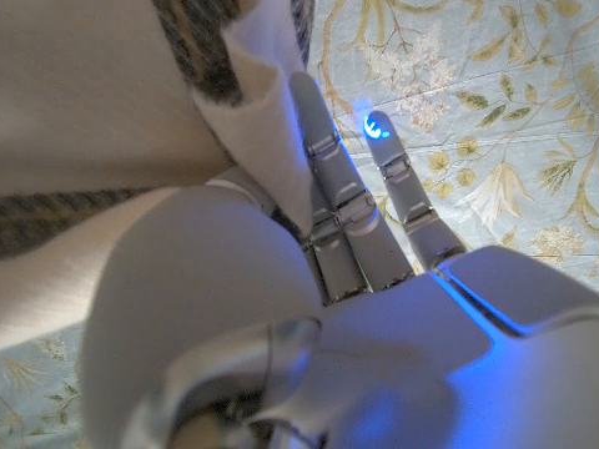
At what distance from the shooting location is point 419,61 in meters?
0.393

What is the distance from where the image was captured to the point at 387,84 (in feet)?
1.337

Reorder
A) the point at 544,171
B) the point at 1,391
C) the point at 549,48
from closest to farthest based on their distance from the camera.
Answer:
the point at 549,48 < the point at 544,171 < the point at 1,391

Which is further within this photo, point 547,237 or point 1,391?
point 1,391

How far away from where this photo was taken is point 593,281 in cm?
45.9

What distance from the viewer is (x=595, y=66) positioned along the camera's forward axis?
0.368 m

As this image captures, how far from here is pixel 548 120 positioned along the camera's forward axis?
39.3 centimetres

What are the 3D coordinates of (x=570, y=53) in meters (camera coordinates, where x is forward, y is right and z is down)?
(0.367, 0.390, -0.227)

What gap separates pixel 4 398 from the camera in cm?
71.7

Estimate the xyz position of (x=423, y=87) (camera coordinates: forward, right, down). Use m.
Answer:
(0.403, 0.187, -0.187)

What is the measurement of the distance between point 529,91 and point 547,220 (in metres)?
0.201

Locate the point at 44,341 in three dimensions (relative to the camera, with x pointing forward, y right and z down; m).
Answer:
(0.643, -0.535, 0.228)

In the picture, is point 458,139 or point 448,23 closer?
point 448,23

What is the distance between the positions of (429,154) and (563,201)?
243 millimetres

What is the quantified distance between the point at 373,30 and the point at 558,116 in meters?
0.306

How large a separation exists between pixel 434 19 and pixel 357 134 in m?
0.174

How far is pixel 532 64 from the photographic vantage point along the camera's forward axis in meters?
0.376

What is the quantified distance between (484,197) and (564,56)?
8.13 inches

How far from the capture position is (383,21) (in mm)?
385

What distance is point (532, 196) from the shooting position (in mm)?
430

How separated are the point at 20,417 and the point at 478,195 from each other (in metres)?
1.116

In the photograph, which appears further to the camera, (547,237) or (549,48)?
(547,237)

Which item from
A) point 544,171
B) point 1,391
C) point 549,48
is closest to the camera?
point 549,48
